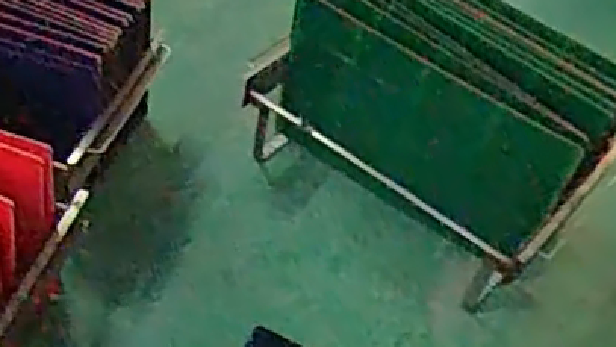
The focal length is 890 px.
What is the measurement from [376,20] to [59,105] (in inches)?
27.65

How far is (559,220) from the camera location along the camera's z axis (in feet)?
5.867

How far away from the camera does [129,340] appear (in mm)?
1678

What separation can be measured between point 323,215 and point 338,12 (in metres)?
0.445

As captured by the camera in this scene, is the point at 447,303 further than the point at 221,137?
No

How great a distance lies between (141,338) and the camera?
66.29 inches

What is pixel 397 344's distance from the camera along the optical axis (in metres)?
1.778

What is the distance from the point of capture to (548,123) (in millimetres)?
1838

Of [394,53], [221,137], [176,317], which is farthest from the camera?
[221,137]

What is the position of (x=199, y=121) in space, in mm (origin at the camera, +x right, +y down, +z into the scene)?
(-273, -129, 2215)

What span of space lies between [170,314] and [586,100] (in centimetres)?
91.1

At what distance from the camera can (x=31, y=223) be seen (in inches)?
52.60

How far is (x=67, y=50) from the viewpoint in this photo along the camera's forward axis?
1.851 m

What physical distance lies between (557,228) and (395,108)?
1.357 feet

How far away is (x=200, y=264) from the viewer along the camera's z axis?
74.82 inches

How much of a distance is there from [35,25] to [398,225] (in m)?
0.888

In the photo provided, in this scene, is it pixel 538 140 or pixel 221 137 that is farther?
pixel 221 137

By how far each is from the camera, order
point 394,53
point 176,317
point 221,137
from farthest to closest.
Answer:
point 221,137 > point 394,53 > point 176,317

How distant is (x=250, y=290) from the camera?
1861 millimetres

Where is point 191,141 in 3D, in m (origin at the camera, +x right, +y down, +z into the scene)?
(-0.288, -0.079, 2.190)

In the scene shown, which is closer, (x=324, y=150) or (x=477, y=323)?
(x=477, y=323)

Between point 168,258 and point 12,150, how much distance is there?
0.613 m

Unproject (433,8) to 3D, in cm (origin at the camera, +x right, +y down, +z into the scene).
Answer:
(25.8, -34.3, 188.6)
